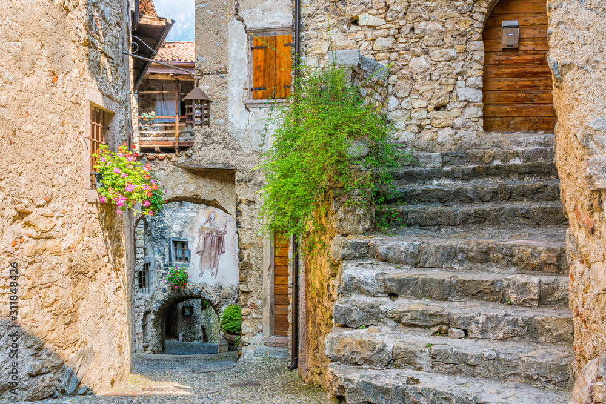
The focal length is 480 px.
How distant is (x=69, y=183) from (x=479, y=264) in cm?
355

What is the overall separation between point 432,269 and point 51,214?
10.5ft

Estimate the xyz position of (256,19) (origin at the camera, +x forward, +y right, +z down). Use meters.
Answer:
(7.79, -0.77, -2.98)

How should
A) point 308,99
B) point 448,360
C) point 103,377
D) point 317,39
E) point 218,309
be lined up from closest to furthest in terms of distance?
point 448,360 → point 308,99 → point 103,377 → point 317,39 → point 218,309

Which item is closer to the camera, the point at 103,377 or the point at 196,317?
the point at 103,377

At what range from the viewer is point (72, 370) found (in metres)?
4.32

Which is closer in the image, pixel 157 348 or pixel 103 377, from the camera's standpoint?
pixel 103 377

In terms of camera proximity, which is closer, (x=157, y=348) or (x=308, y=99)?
(x=308, y=99)

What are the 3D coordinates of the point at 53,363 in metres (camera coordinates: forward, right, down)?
(4.07, -2.14, 1.38)

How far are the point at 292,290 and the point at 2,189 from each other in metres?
4.09

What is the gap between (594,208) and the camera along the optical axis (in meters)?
1.83

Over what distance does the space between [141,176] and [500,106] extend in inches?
166

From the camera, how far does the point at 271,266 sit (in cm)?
788

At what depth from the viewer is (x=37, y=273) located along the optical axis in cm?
395

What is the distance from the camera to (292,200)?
139 inches

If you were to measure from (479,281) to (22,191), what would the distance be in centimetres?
346

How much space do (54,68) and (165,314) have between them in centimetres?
1213

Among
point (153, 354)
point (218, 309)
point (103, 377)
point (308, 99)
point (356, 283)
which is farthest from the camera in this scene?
point (218, 309)

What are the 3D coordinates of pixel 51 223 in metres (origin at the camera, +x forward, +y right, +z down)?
(4.08, -2.16, 0.19)

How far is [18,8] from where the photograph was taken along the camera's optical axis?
12.4 ft

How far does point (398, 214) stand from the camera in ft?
12.0

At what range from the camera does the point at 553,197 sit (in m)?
3.57

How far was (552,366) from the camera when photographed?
2051 mm
